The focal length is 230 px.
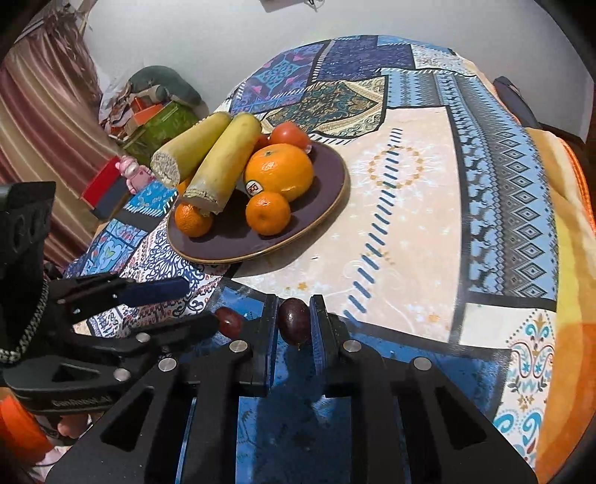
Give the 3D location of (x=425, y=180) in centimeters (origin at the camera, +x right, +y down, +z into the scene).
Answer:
(11.2, -5.6, 16.3)

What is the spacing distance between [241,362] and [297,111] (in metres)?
0.395

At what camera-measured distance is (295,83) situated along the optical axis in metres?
0.399

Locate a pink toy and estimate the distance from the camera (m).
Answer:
(130, 175), 0.812 m

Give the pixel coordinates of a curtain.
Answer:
(34, 112)

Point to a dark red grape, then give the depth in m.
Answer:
[294,322], 0.113 m

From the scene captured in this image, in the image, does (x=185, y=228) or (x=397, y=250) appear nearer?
(x=397, y=250)

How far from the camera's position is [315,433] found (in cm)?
9.7

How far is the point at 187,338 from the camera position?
0.361ft

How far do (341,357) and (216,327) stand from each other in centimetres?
8.3

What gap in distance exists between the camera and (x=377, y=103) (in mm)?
278

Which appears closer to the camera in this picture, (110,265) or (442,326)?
(442,326)

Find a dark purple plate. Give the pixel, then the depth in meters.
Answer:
(328, 209), 0.172 meters

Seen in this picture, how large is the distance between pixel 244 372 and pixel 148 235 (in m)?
0.277

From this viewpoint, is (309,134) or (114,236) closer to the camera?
(309,134)

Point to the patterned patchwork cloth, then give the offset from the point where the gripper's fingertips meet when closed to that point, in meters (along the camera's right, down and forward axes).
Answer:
(410, 209), offset (0.090, -0.066, 0.030)

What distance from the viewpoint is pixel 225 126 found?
21.0cm

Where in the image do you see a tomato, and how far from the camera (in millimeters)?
(289, 135), 219 millimeters

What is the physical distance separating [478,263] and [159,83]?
181.0cm

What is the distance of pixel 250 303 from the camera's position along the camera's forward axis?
0.164 meters

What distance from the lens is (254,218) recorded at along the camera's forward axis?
17.3cm

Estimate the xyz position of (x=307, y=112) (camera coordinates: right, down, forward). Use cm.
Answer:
(2.6, -22.4, 33.6)

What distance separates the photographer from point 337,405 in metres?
0.104
